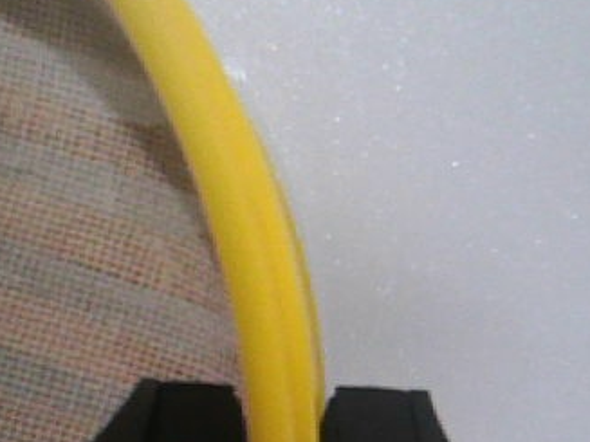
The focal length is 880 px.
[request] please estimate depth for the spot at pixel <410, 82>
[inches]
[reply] approx. 6.5 in
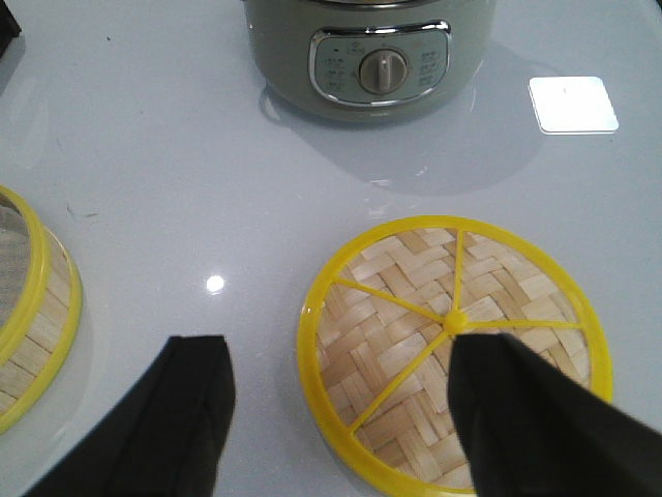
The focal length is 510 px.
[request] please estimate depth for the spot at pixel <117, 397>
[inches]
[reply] approx. 14.7 in
